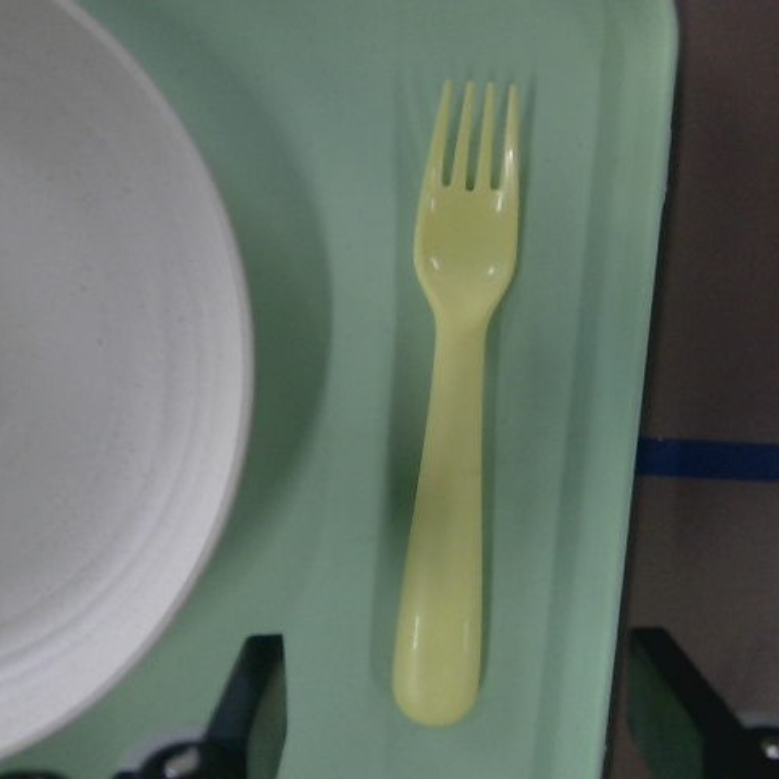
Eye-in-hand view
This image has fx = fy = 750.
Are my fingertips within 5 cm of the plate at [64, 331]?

No.

